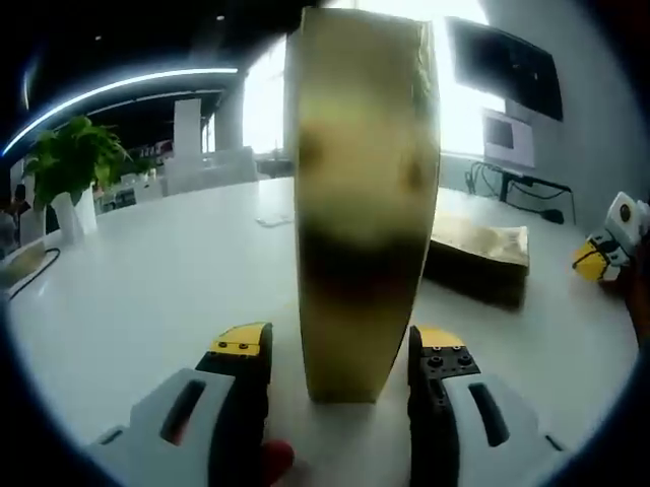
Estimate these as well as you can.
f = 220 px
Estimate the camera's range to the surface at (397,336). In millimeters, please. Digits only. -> 68
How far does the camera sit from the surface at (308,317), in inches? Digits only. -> 2.6
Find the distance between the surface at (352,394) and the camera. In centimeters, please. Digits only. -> 8.4
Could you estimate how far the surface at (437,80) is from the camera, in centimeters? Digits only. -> 4.2
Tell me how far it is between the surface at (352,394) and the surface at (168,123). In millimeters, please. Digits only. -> 5906
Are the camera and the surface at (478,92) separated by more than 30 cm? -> yes
